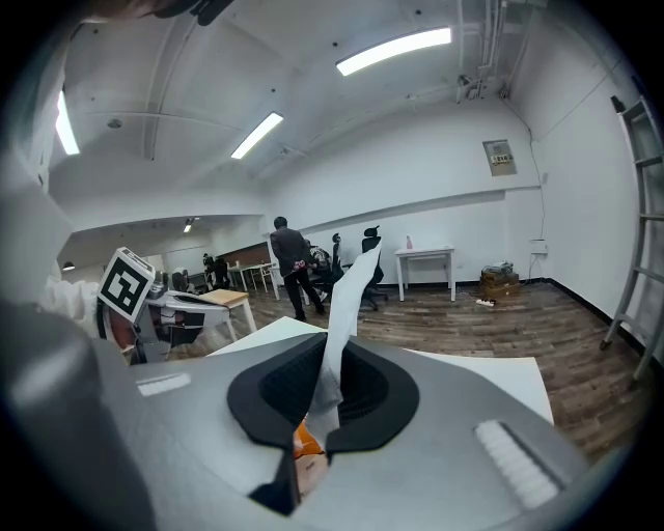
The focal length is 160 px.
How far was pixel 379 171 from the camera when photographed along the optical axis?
2.113m

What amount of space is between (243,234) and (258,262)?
1.096m

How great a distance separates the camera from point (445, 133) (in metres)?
1.461

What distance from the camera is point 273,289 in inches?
145.38

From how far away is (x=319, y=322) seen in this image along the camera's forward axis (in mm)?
1883

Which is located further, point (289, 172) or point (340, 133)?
point (289, 172)

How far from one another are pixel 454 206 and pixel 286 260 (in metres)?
2.276

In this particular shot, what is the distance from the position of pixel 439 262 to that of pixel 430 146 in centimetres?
164.3

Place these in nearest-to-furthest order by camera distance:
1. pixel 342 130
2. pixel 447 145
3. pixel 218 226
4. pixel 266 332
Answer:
1. pixel 266 332
2. pixel 447 145
3. pixel 342 130
4. pixel 218 226

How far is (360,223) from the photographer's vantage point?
2550 millimetres

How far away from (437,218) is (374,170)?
3.826 ft

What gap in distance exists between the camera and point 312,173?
274.1 cm

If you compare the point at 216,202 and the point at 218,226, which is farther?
the point at 218,226

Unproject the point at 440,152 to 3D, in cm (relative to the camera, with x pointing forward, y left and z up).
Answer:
(158.8, -145.1, 143.3)

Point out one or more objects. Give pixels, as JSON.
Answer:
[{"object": "tissue", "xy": [348, 295]}, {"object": "pack", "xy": [306, 443]}]

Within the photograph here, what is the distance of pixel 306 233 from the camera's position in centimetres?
323.6

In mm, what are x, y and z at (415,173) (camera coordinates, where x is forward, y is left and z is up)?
(1851, -1161, 1199)

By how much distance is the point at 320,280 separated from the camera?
244.4cm
